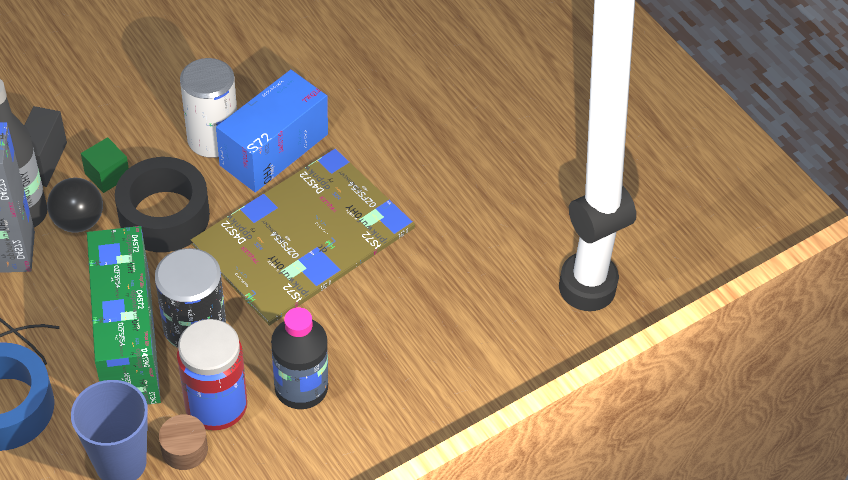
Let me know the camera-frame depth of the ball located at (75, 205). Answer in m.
about 2.00 m
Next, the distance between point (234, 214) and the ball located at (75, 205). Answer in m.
about 0.19 m
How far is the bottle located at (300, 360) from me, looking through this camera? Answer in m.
about 1.83 m
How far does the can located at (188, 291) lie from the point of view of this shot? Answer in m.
about 1.87 m
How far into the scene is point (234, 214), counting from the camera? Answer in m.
about 2.06 m
